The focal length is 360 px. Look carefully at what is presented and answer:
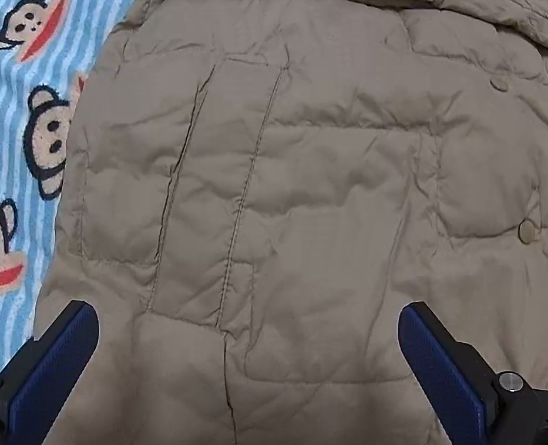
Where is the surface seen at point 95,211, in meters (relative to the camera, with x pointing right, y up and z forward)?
(-0.093, 0.005, 0.172)

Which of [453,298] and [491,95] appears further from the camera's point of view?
[491,95]

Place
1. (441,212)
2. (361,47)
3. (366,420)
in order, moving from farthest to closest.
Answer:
(361,47) → (441,212) → (366,420)

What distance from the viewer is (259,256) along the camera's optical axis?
0.171 m

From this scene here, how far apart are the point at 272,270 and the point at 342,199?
1.94 inches

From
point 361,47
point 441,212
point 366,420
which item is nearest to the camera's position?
point 366,420

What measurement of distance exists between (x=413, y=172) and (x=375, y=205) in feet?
0.094

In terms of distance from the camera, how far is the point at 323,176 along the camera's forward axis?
179 mm

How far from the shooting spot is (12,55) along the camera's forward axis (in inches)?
8.28

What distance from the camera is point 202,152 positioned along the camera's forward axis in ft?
0.589

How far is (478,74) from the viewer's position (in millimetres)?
209

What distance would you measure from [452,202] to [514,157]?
0.198 feet

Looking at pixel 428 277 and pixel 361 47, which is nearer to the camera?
pixel 428 277

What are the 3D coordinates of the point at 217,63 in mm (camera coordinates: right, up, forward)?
(-32, 92, 194)

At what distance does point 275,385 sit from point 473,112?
0.184 metres

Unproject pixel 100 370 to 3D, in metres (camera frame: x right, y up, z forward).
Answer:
(-0.085, -0.076, 0.156)

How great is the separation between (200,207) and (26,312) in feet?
0.454

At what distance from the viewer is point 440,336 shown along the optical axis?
8.7cm

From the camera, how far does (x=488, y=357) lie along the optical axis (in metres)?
0.162

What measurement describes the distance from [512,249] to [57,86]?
0.314 m

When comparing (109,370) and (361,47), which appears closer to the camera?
(109,370)

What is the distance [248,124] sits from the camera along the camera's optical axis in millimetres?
182

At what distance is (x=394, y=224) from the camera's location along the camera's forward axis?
0.176 metres
